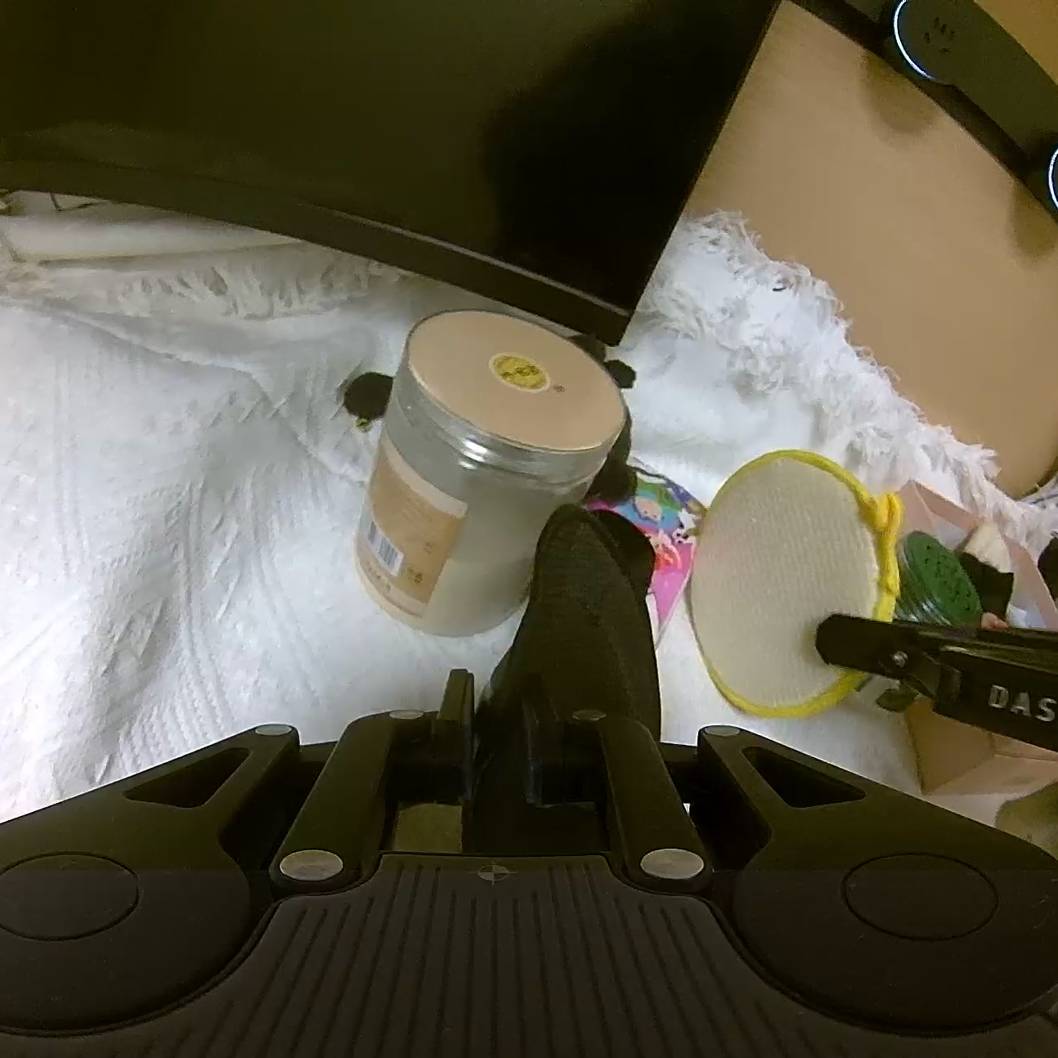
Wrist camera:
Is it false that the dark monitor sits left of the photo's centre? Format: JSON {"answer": "no"}
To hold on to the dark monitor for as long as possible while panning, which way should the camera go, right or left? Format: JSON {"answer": "left"}
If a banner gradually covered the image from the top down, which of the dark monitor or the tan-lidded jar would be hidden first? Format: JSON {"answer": "the dark monitor"}
